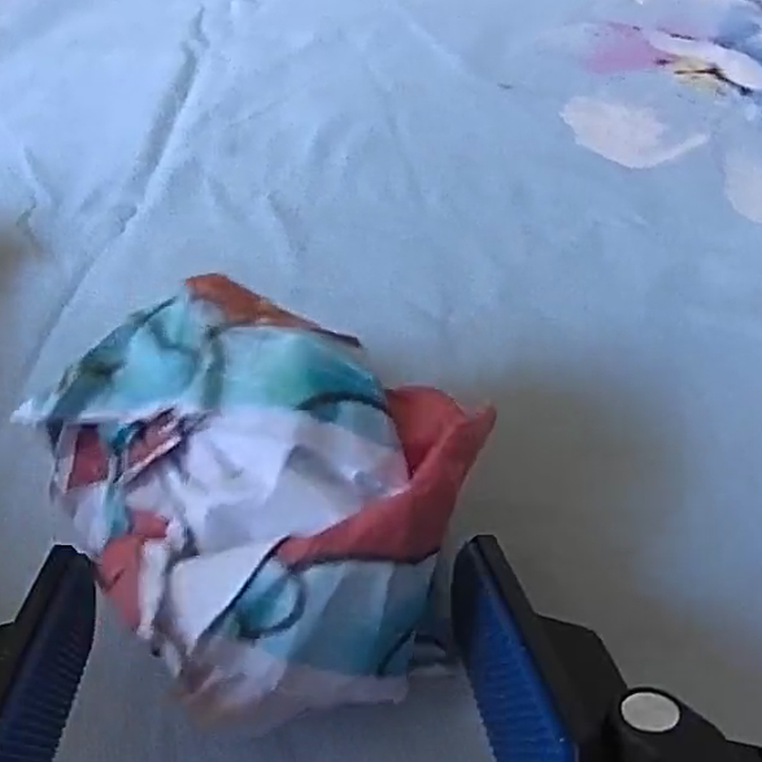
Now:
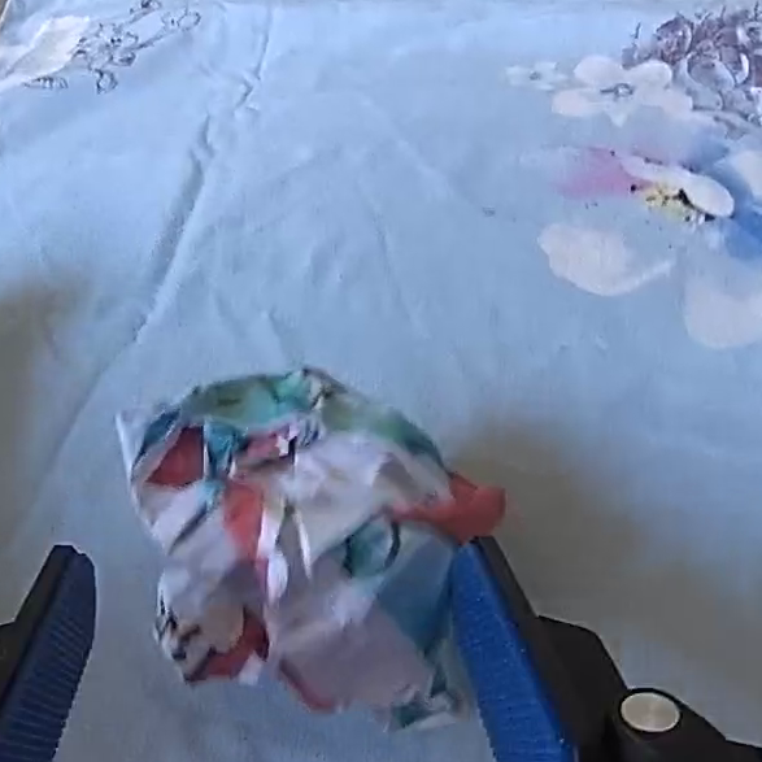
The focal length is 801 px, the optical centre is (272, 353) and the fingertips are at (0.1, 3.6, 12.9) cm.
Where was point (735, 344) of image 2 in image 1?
out of view
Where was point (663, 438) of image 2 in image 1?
[713, 318]
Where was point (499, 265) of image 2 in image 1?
[521, 142]
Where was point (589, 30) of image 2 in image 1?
out of view
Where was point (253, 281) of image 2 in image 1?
[252, 166]
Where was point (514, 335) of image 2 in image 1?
[542, 213]
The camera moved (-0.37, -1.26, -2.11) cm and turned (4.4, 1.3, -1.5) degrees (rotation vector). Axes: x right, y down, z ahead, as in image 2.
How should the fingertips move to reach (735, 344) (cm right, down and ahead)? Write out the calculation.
Same point in image 1: out of view, so can't triangulate
Estimated depth ≈ 17.9 cm
Right of the camera ≈ 11.8 cm
Down from the camera ≈ -0.2 cm
From the fingertips = (right, down, depth) - fingertips = (11.8, -0.2, 17.9) - (0.1, 3.6, 12.9) = (11.7, -3.8, 5.0) cm
If I closed now, would that point be between the fingertips? no
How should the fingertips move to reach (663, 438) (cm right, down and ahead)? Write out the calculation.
Same point in image 1: (713, 318)
Lens distortion: too large to triangulate
Estimated depth ≈ 16.7 cm
Right of the camera ≈ 9.0 cm
Down from the camera ≈ 1.9 cm
From the fingertips = (right, down, depth) - fingertips = (9.0, 1.9, 16.7) - (0.1, 3.6, 12.9) = (8.9, -1.7, 3.8) cm
If I closed now, would that point be between the fingertips? no
